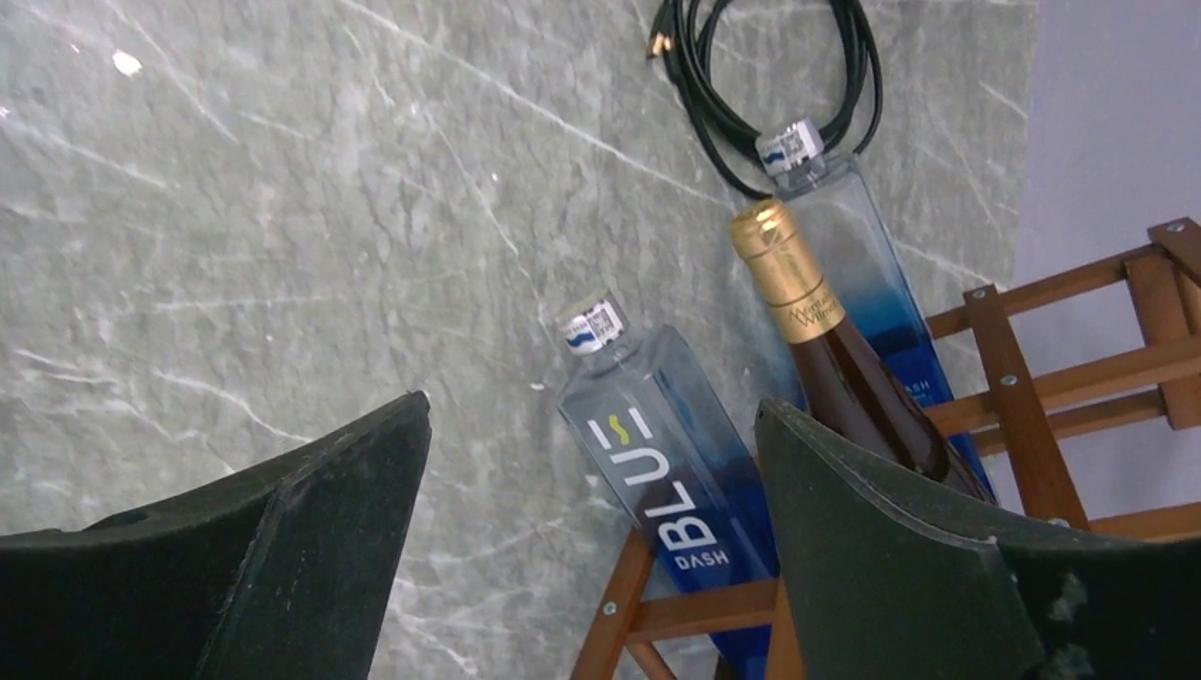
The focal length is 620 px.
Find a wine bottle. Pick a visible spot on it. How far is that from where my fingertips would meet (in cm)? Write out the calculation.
Where the fingertips would meet: at (587, 414), depth ≈ 14.9 cm
Wine bottle: at (861, 403), depth ≈ 28.7 cm
Forward = object depth − fingertip depth = 28.7 − 14.9 = 13.8 cm
Right of the fingertips ≈ 12.3 cm
Down from the fingertips ≈ 1.2 cm
Straight-line distance = √(forward² + right² + down²) = √(13.8² + 12.3² + 1.2²) = 18.5 cm
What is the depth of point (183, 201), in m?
0.307
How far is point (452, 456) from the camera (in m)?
0.370
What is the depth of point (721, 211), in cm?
42.0
